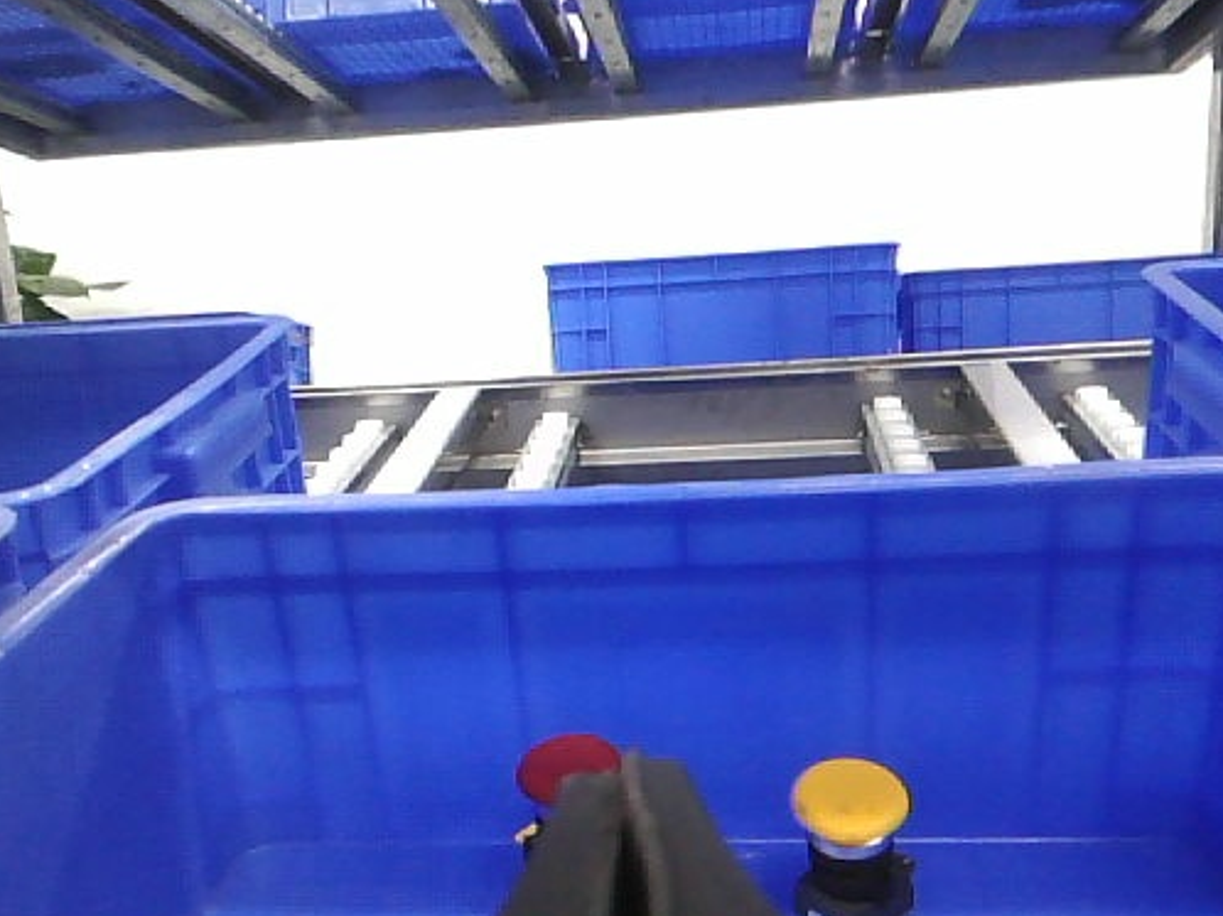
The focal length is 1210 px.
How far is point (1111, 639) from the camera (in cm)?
45.4
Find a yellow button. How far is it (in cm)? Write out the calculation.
Location: (850, 801)
Edges: (794, 803), (909, 803)
Size in the image = 909 − 794 = 115 px
Physical size ≈ 3.8 cm
Depth = focal length × physical size ÷ size in the image = 1210 × 3.8 ÷ 115 = 40.0 cm
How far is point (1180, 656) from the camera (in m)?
0.454
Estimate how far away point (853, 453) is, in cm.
110.7
